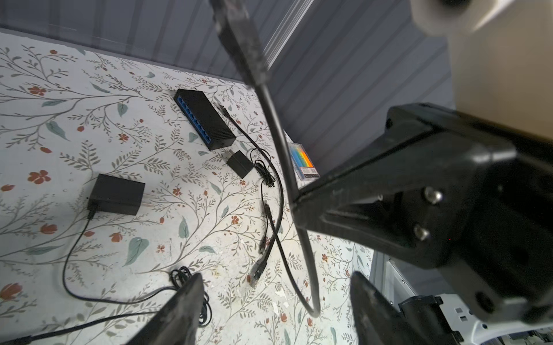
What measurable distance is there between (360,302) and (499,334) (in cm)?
39.4

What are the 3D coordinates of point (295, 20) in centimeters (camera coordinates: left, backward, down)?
(-6.3, -65.6, -48.0)

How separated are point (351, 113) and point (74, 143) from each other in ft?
2.124

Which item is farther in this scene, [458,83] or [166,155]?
[166,155]

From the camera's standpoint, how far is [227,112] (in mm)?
522

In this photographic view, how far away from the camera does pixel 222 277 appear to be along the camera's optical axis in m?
0.281

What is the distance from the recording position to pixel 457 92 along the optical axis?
106 mm

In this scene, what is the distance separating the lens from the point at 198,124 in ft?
1.336

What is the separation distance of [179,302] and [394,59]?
0.689 m

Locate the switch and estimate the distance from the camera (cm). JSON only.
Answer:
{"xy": [206, 120], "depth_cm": 42.0}

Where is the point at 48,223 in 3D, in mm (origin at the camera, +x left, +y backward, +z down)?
(235, -199, 49)

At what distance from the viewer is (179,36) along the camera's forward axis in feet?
1.573

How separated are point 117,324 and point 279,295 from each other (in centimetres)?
21.4

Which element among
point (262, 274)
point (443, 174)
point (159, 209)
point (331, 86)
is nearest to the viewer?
point (443, 174)

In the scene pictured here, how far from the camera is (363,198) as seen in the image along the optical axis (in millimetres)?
93

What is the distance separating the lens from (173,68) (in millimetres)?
495

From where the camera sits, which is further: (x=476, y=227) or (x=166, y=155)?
(x=166, y=155)

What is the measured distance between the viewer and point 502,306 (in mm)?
77
